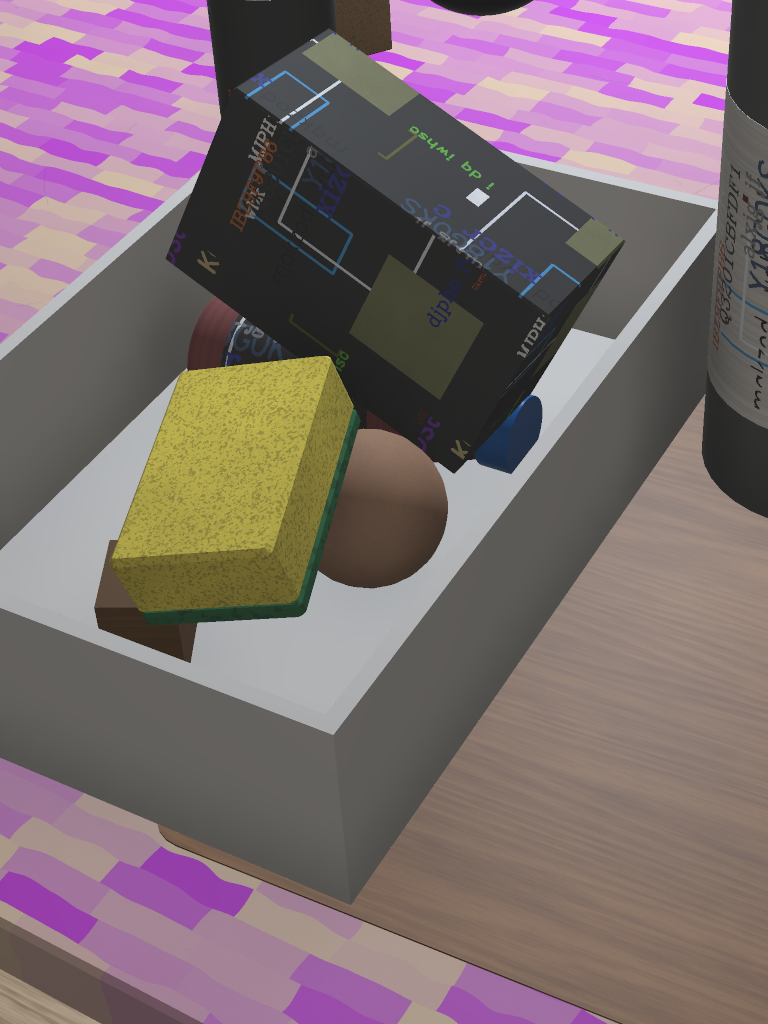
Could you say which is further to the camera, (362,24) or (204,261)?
(362,24)

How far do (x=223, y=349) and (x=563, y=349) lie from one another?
14.3 centimetres

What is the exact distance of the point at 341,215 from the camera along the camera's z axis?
632 millimetres

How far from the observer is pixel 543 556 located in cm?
65.0

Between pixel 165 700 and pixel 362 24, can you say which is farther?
pixel 362 24

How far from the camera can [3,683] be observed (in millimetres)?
608

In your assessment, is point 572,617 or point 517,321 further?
point 572,617

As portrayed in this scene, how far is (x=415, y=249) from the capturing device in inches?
24.59

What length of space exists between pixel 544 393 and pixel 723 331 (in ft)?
0.338

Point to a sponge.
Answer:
(238, 493)

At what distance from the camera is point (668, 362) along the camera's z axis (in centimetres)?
71.1

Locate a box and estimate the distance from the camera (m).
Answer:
(389, 245), 0.629 m

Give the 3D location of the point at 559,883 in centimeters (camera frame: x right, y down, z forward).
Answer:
(5.3, 11.2, 58.7)

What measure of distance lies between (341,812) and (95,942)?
0.088 m

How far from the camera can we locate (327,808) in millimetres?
560

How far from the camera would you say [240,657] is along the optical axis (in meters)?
0.663

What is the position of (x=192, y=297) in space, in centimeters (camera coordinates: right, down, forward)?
(-7.7, -8.6, 78.0)

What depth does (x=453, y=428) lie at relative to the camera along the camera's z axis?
2.148 feet

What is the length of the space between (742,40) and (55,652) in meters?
0.285
